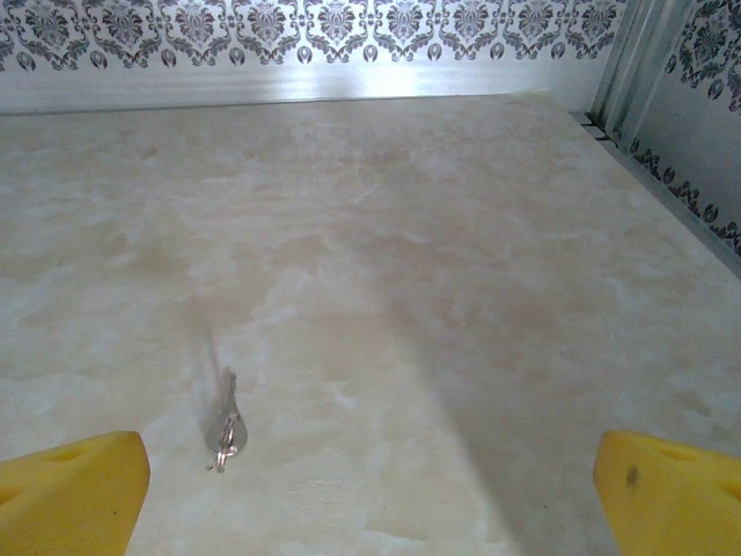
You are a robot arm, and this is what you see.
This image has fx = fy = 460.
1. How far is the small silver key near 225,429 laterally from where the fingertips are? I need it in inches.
2.4 inches to the left
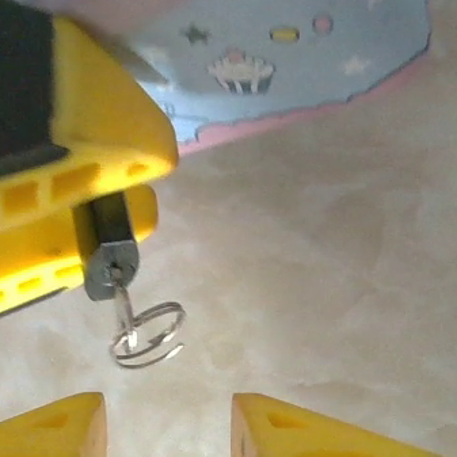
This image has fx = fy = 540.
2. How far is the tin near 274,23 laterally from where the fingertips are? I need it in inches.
0.9 inches to the right
